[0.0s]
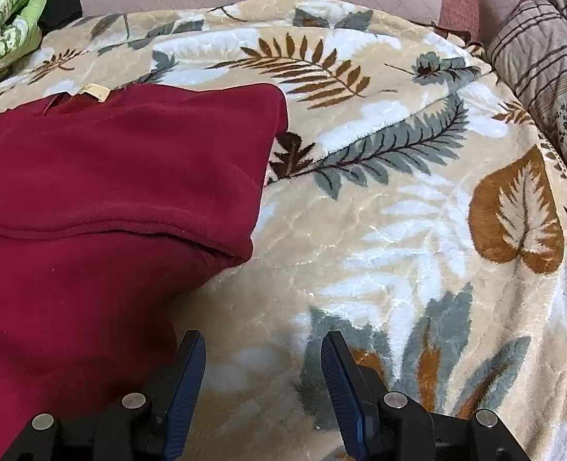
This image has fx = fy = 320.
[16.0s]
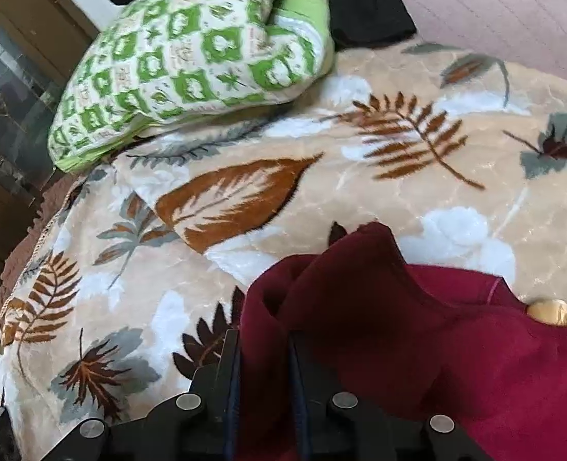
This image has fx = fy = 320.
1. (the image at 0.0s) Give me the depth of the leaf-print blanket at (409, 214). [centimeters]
About 21.1 centimetres
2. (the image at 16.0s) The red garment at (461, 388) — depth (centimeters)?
About 11.2 centimetres
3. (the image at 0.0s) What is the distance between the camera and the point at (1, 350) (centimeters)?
About 12.3 centimetres
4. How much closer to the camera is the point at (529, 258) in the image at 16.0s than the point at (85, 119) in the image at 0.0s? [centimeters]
7.6 centimetres
